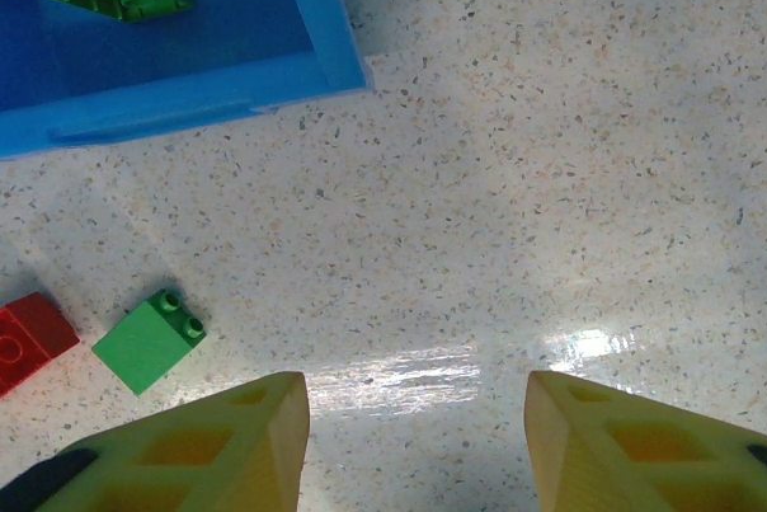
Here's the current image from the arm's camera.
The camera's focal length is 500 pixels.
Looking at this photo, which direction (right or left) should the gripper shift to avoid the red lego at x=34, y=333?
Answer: right
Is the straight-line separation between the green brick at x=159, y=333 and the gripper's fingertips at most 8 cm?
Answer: no
